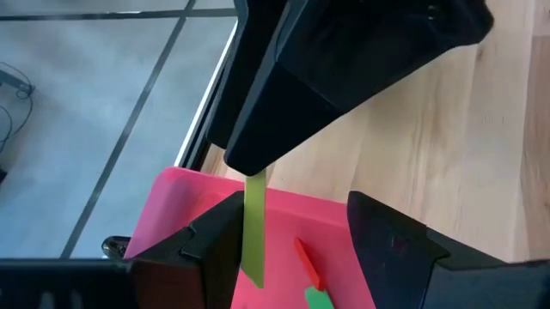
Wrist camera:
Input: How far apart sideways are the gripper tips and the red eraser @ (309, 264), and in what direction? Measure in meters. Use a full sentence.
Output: Seen from the wrist camera, the red eraser @ (309, 264) is offset from the fingertips by 0.020 metres right.
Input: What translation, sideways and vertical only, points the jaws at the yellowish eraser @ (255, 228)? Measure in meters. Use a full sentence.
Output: For the TCP to aim directly at the yellowish eraser @ (255, 228), the required in-plane correction is 0.017 metres left and 0.000 metres down.
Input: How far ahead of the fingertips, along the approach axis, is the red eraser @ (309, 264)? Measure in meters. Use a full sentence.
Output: To be level with the red eraser @ (309, 264), the gripper must still advance 0.110 metres.
